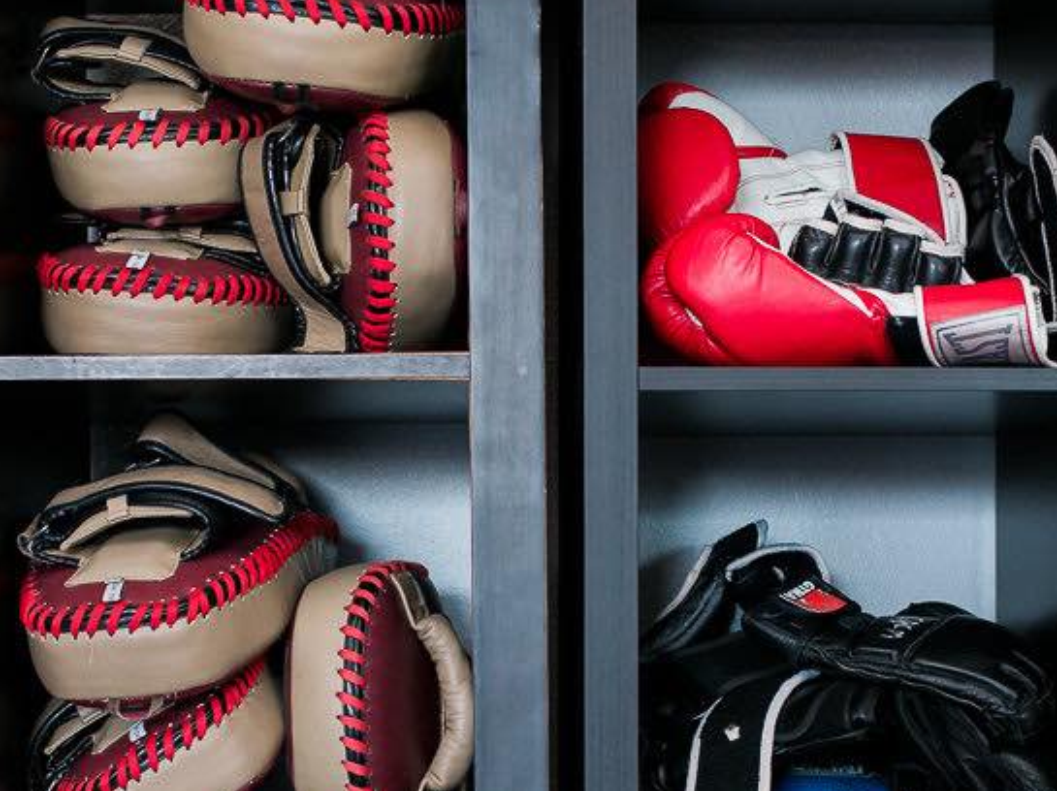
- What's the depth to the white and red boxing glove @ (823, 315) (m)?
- Roughly 1.154 meters.
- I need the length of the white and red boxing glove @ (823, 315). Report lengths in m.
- Roughly 0.267 meters.
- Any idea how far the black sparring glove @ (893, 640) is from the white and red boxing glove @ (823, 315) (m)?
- Roughly 0.230 meters.
